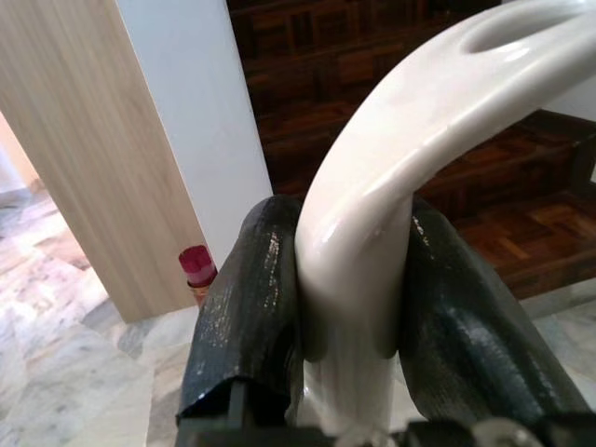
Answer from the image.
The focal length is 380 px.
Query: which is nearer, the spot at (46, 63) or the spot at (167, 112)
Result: The spot at (167, 112)
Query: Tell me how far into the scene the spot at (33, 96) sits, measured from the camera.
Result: Roughly 910 millimetres
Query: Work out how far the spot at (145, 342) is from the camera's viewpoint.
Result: Roughly 1191 millimetres
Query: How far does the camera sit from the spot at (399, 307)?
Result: Roughly 67 millimetres
